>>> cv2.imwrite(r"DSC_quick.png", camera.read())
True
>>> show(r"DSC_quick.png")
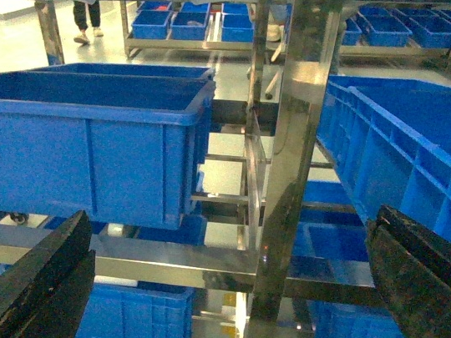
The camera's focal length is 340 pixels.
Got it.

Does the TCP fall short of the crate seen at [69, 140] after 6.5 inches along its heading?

Yes.

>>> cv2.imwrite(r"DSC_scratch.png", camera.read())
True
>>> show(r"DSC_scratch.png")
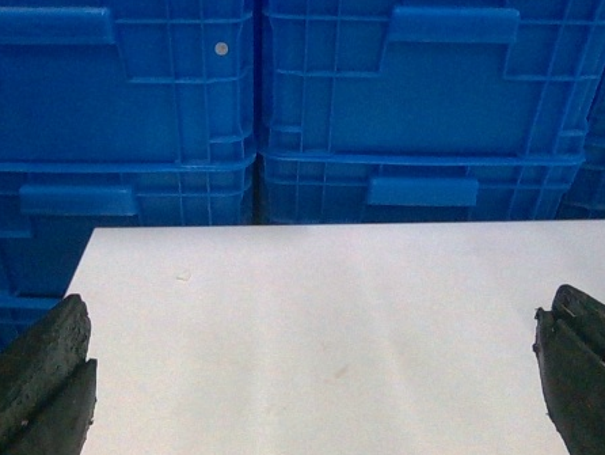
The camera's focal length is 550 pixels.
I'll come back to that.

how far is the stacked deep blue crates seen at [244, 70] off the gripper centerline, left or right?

1.0 inches left to line up with the stacked deep blue crates seen at [244, 70].

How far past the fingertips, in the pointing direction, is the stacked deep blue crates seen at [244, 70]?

14.9 inches more.

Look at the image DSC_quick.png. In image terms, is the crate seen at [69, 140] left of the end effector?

Yes.

